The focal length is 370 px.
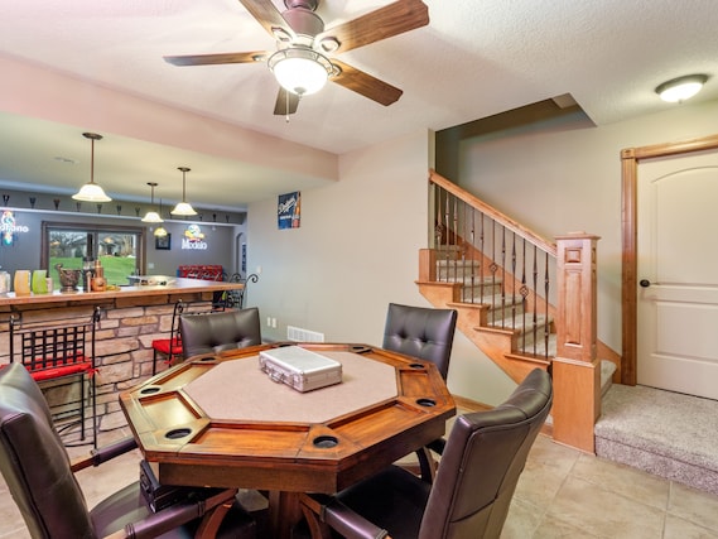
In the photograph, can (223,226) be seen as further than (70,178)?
Yes

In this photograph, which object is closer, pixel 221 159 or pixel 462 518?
pixel 462 518

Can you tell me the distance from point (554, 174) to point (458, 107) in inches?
51.8

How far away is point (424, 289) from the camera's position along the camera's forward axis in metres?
3.55

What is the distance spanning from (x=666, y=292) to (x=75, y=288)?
4.89 m

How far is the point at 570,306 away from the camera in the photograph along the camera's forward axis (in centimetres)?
260

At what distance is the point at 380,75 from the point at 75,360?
2871 mm

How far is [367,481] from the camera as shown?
1.43m

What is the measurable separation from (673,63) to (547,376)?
2472mm

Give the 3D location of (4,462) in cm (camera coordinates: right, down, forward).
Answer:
(-81, 44, 81)

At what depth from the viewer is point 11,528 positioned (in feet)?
5.67

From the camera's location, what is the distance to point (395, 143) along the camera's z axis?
3.87m

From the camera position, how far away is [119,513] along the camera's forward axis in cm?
119

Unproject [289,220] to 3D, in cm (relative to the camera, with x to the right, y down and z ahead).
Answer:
(-99, -70, 519)

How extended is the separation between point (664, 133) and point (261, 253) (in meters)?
4.81

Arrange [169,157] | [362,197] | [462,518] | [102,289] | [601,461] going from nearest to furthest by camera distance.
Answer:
1. [462,518]
2. [601,461]
3. [102,289]
4. [169,157]
5. [362,197]

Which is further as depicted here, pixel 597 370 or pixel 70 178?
pixel 70 178

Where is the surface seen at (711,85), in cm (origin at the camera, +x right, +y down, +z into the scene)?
(247, -130, 271)

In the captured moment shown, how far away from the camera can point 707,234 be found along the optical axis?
3020 mm

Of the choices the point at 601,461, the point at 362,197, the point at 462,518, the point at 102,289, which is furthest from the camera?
the point at 362,197

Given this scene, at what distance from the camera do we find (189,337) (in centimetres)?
216

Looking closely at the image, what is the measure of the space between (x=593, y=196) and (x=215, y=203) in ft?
20.4

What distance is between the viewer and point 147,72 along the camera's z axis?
2.47 meters
